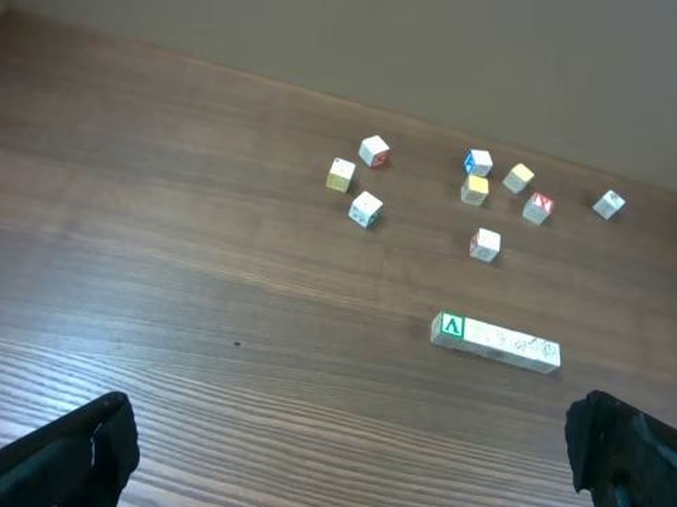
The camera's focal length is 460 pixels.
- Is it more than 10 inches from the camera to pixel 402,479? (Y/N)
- Y
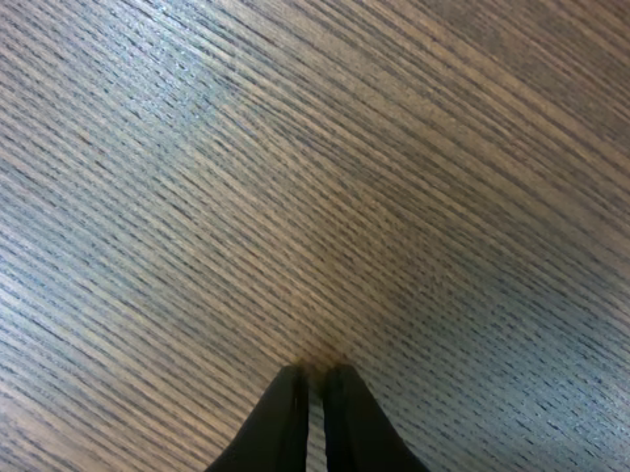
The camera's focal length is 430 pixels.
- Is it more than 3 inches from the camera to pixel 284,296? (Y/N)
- Y
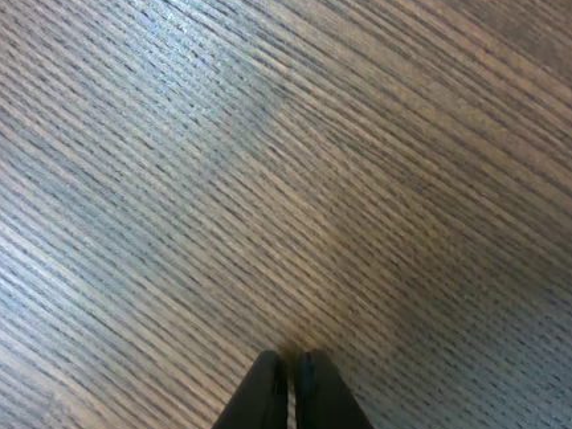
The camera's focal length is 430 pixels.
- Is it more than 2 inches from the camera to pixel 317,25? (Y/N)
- Y
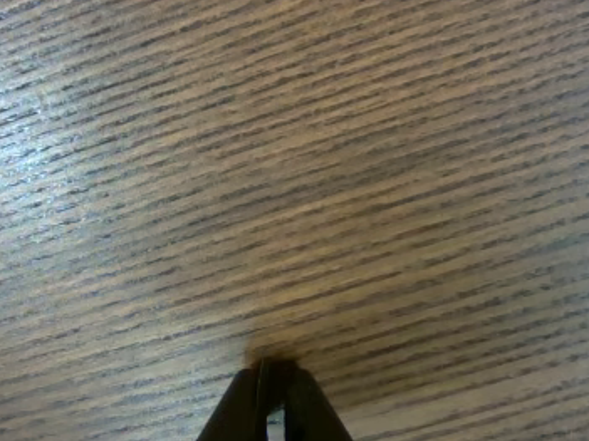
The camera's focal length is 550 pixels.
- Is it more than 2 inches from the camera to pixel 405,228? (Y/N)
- Y
